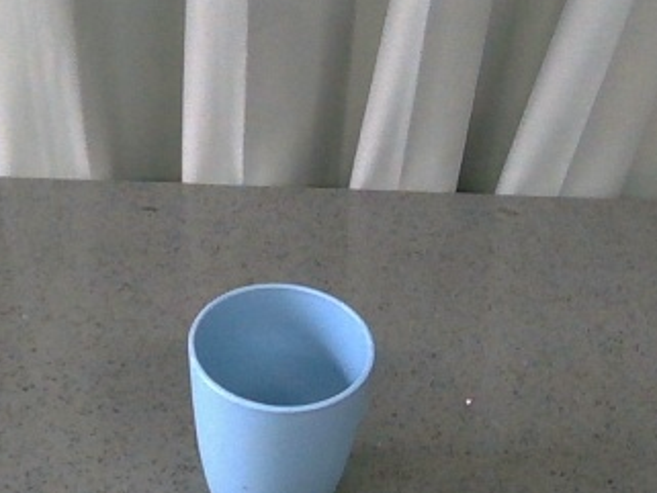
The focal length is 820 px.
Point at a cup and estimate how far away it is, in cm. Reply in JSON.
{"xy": [279, 350], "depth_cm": 39.5}
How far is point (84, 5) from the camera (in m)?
0.590
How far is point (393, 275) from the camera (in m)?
0.568
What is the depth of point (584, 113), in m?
0.624
